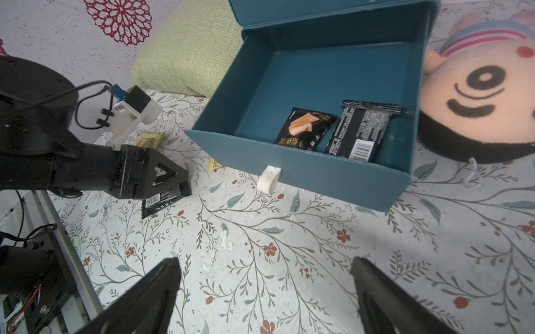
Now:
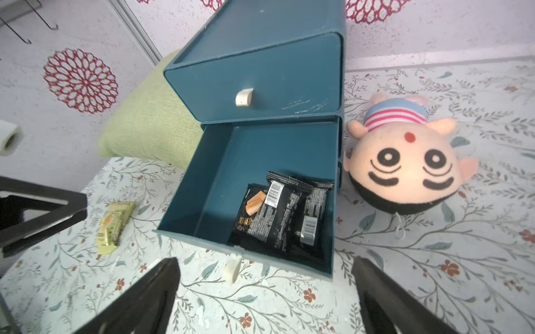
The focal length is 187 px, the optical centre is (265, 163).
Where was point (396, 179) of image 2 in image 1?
[491, 107]
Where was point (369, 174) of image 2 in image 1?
[449, 102]
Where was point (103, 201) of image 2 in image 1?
[135, 131]
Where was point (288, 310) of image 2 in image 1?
[318, 247]
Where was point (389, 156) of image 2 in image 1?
[488, 76]
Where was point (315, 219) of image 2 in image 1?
[371, 143]
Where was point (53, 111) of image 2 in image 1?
[90, 36]
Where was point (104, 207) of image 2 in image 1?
[136, 136]
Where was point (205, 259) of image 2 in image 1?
[231, 190]
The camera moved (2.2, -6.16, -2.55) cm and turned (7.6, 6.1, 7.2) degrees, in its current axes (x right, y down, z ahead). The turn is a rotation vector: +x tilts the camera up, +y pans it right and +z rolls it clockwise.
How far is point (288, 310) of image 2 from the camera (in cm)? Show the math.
Same point in image 1: (318, 247)
Lens distortion: small, but non-square pixels can throw off triangulation
Depth by eye ~ 23.8 cm
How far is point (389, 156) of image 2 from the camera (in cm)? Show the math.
Same point in image 1: (488, 76)
Lens distortion: small, but non-square pixels can throw off triangulation
Depth by eye ~ 21.5 cm
